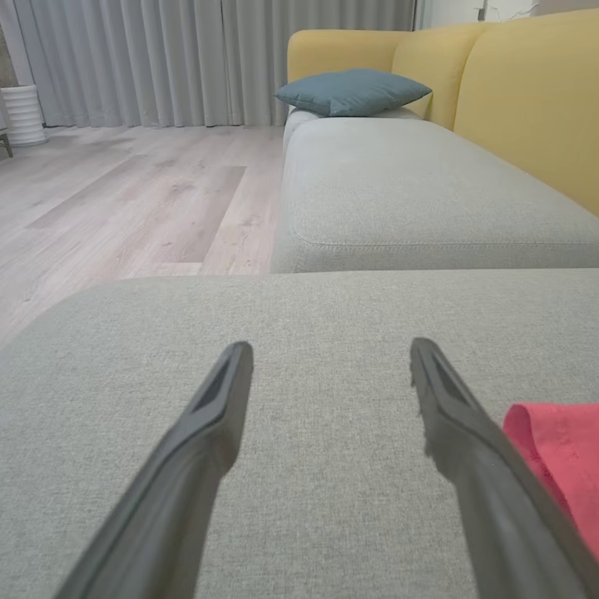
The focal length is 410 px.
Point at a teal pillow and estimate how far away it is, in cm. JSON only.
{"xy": [360, 92], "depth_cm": 152.9}
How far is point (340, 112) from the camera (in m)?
1.487
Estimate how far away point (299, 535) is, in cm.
19.6
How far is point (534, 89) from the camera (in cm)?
96.4
